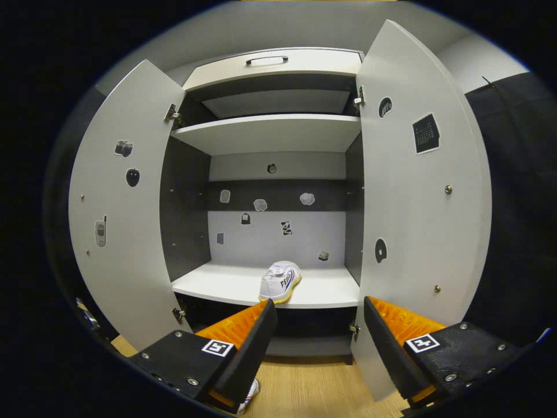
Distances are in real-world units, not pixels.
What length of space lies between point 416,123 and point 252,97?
20.86 inches

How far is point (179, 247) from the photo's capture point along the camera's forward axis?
19.35 inches

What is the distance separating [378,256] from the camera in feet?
0.821

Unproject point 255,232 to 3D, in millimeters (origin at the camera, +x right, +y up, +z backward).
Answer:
(-83, -91, -639)

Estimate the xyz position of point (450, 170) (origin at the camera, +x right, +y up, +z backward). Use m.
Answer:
(0.132, 0.037, -0.096)

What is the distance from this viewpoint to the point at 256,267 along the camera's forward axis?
601 millimetres

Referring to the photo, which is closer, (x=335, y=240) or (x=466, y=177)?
(x=466, y=177)

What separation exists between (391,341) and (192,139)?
1.989 ft

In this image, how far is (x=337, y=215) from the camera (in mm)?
600

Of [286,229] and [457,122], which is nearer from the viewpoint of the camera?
[457,122]

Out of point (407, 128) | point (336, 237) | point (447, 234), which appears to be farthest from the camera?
point (336, 237)

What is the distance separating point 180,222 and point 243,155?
33.6 centimetres

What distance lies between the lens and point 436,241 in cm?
11.7

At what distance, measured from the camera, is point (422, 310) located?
114 mm

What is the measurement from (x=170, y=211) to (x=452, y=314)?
58.6cm

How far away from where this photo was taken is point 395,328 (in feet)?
0.254

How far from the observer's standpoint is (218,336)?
8.9cm

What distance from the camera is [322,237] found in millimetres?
609

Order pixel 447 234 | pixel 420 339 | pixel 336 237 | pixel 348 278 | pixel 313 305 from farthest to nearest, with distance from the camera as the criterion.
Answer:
pixel 336 237 → pixel 348 278 → pixel 313 305 → pixel 447 234 → pixel 420 339

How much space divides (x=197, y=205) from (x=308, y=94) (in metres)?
0.536

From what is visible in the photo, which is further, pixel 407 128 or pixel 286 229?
pixel 286 229

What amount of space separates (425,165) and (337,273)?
478mm

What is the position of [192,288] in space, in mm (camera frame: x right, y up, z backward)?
(-242, -230, -418)
